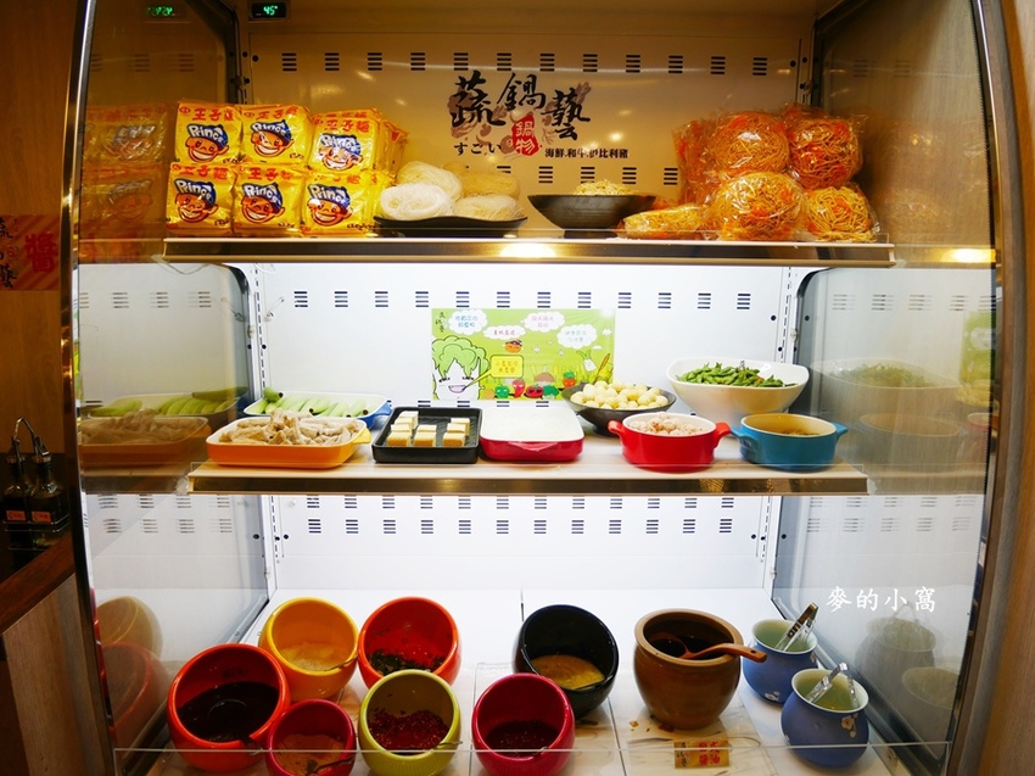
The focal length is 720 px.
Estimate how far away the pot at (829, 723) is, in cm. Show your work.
Opposite edges: (838, 664), (838, 769)
Real span parallel to the image plane ≈ 16.9 cm
Span in pixels = 769 - 664 = 105 px
Depth = focal length * real span / span in pixels = 720 * 16.9 / 105 = 115.9 cm
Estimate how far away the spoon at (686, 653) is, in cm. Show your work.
Opposite edges: (649, 641), (766, 660)
Real span parallel to the image plane ≈ 21.3 cm
Span in pixels = sqrt((766 - 649)^2 + (660 - 641)^2) = 119 px
Depth = focal length * real span / span in pixels = 720 * 21.3 / 119 = 128.9 cm
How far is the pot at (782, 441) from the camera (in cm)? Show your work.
Opposite edges: (731, 432), (837, 444)
Real span parallel to the image plane ≈ 20.3 cm
Span in pixels = sqrt((837 - 731)^2 + (444 - 432)^2) = 107 px
Depth = focal length * real span / span in pixels = 720 * 20.3 / 107 = 136.6 cm
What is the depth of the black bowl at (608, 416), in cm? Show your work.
Opposite edges: (563, 397), (676, 398)
Real span parallel to the image plane ≈ 24.4 cm
Span in pixels = sqrt((676 - 563)^2 + (398 - 397)^2) = 113 px
Depth = focal length * real span / span in pixels = 720 * 24.4 / 113 = 155.5 cm
